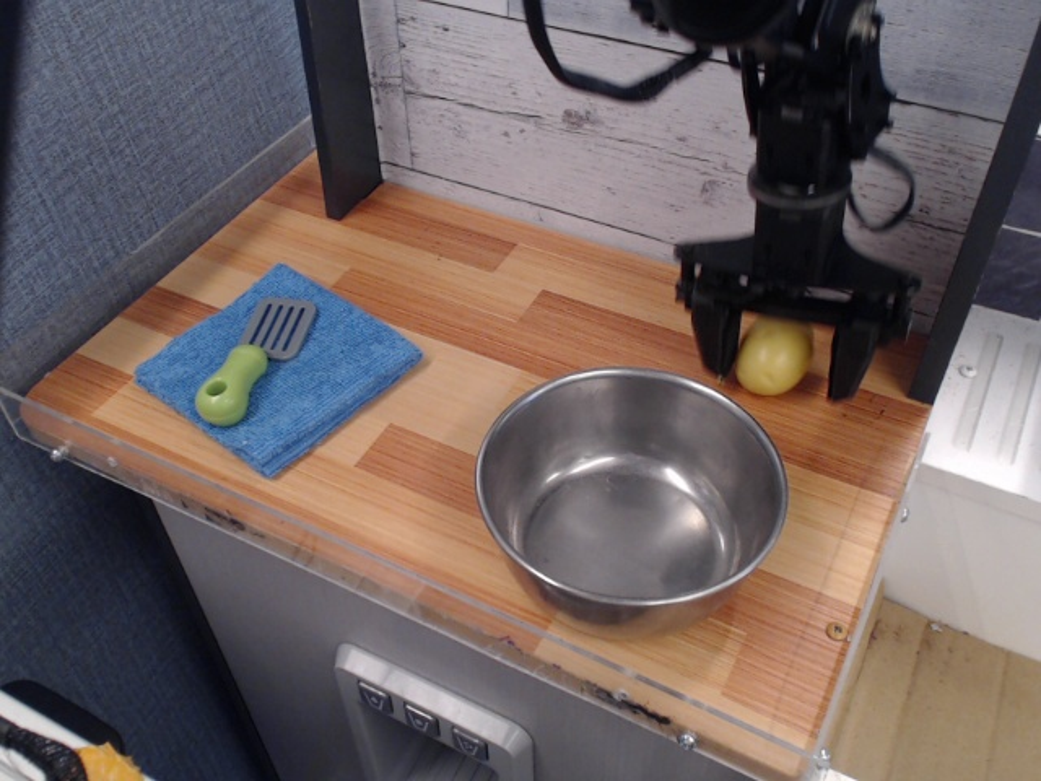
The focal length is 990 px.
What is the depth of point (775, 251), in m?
0.411
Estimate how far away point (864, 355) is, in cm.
42.6
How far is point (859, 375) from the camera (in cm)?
43.5
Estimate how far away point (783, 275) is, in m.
0.418
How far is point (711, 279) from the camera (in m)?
0.444
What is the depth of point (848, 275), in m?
0.417
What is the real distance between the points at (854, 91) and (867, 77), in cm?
1.1
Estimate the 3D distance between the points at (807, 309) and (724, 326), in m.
0.037
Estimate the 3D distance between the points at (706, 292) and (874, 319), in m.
0.072
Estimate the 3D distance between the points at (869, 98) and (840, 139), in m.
0.018
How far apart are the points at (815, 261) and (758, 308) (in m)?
0.044
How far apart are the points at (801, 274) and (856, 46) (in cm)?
10.5
